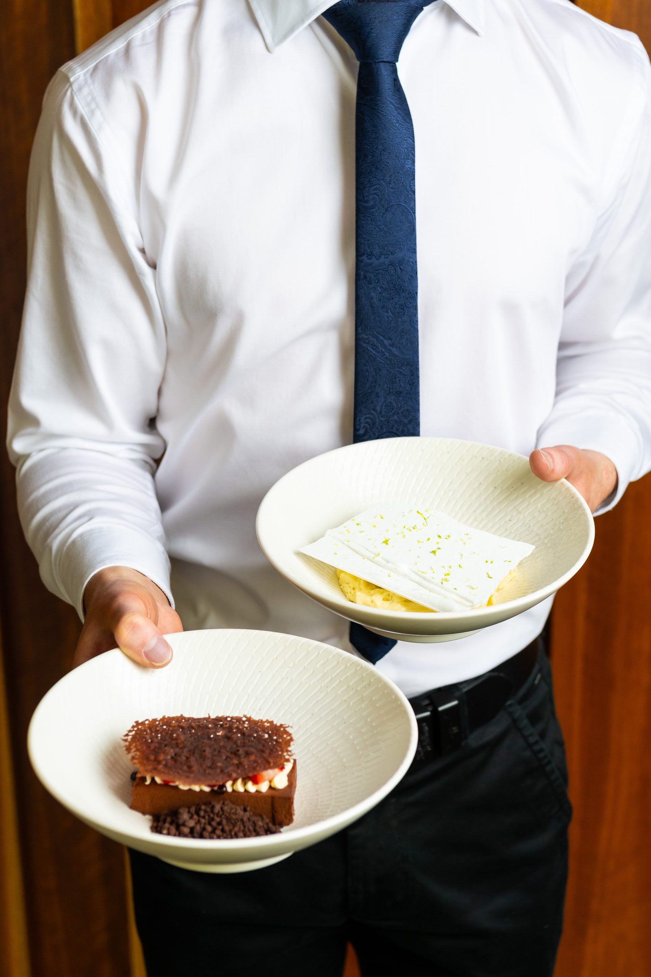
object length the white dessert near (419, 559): 6.1 inches.
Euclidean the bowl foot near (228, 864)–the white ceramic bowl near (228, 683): 6.0 inches.
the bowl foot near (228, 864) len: 3.0 inches.
